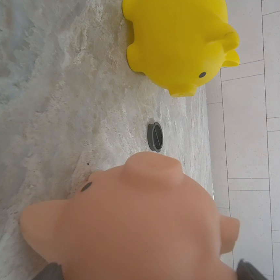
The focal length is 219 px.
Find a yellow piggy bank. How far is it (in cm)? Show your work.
Position in the image: (179, 27)
Endpoints: (126, 53), (228, 15)
Size in pixels = sqrt((228 - 126)**2 + (53 - 15)**2) = 109 px
Actual size ~ 10.7 cm
Distance = focal length * actual size / size in pixels = 219 * 10.7 / 109 = 21.5 cm
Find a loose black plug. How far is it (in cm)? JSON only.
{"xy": [155, 136], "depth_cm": 28.4}
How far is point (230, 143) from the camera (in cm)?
72.5
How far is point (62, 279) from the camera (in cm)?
9.3
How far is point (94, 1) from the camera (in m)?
0.19
